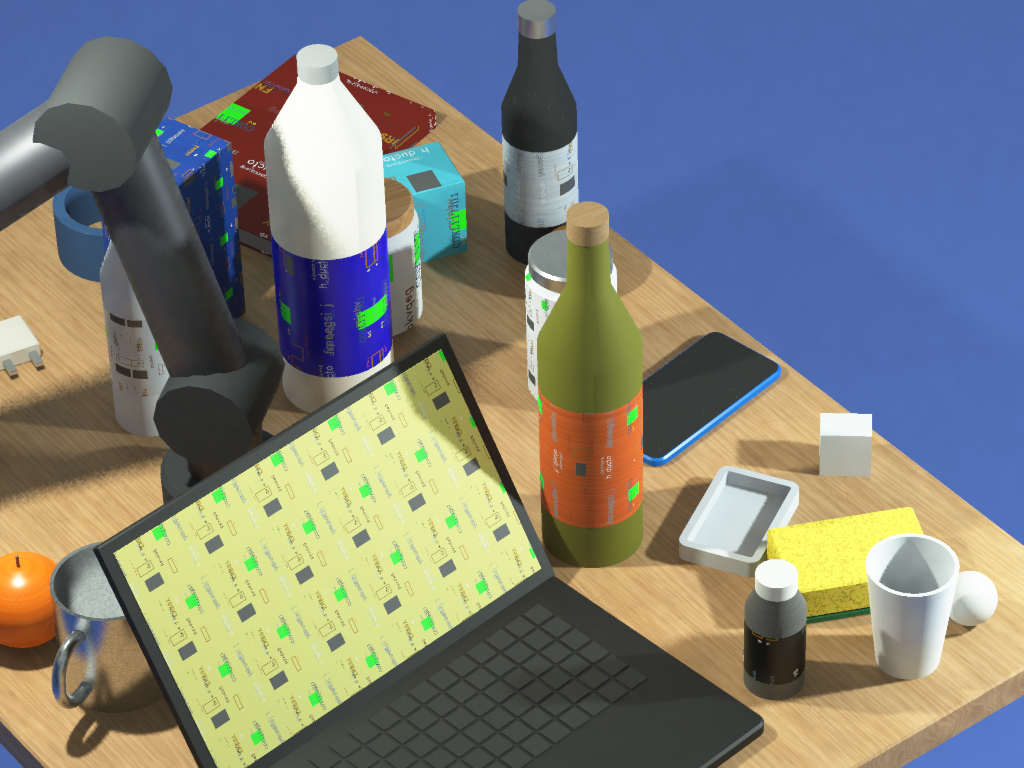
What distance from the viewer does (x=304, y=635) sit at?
9.351 ft

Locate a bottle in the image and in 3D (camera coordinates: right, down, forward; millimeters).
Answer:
(775,632), at (185, 175, 2843)

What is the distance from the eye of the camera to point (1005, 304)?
4.673 m

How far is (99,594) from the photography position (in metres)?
2.925

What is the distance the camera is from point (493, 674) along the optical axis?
9.500 ft

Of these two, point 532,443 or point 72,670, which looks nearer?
point 72,670

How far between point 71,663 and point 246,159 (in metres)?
0.631

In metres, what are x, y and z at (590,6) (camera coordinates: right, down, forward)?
(0.100, -0.481, 5.158)

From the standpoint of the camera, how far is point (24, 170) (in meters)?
2.837

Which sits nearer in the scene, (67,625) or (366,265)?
(67,625)

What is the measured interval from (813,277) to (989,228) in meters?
0.230

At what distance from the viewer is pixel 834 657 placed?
2.918 meters

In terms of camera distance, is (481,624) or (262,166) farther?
(262,166)

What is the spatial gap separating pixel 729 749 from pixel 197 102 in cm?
233.0

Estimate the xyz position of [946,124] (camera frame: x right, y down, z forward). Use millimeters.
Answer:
(531, -317, 4945)

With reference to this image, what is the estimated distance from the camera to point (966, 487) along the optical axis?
14.535ft

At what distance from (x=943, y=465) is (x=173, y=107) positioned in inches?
44.76

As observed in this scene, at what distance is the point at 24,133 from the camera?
111.78 inches
